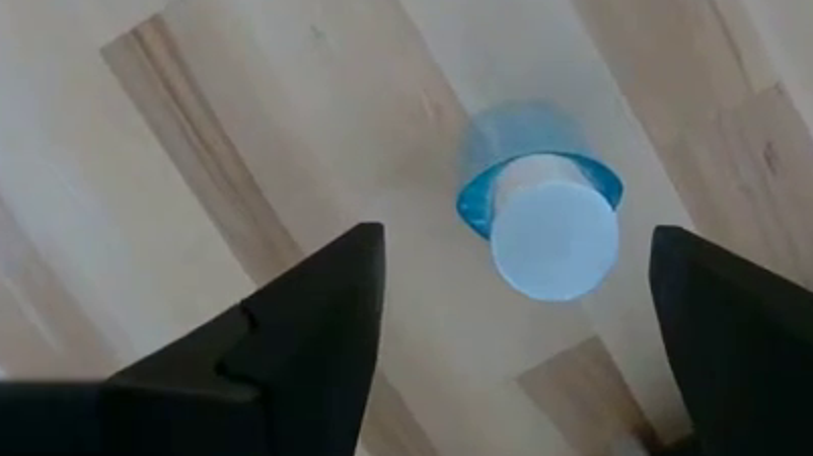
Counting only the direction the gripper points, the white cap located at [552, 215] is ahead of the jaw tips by 1.0 cm.
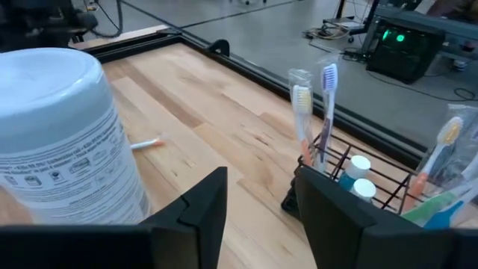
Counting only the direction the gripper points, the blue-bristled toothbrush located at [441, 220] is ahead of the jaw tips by 8.1 cm.
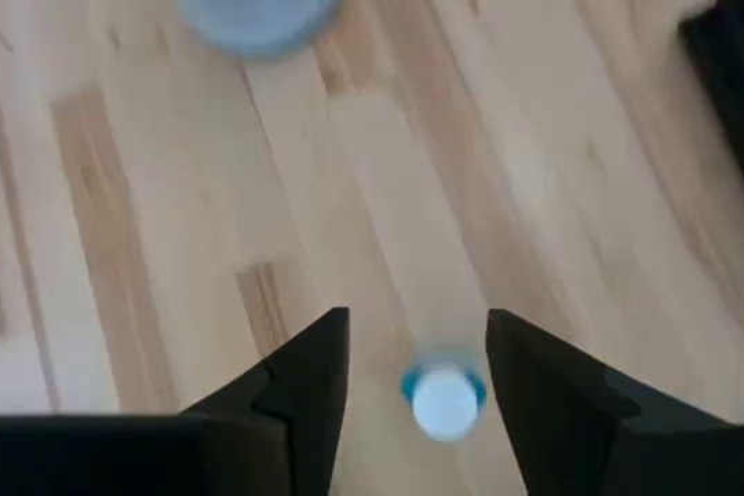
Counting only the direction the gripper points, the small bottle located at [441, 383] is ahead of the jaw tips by 3.7 cm.
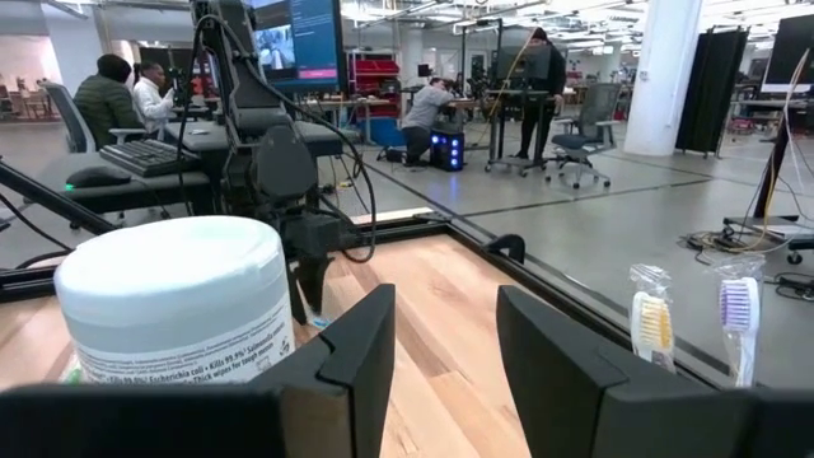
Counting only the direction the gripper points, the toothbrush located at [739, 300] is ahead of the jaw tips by 10.5 cm.
